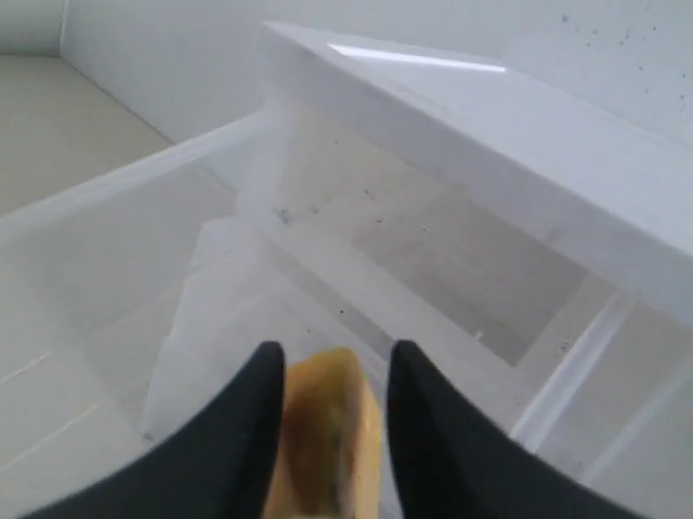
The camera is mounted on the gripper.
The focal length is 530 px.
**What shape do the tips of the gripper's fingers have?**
The fingertips are narrow and rounded, and the fingers widen toward the bottom of the picture.

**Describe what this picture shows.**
Two dark gripper fingers are on either side of a blurry yellow-orange object, with white and translucent plastic surfaces around them.

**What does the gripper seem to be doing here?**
It seems to be picking up or putting down an object in a pale container.

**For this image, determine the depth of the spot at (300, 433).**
109 millimeters.

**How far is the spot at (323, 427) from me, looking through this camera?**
109 millimeters.

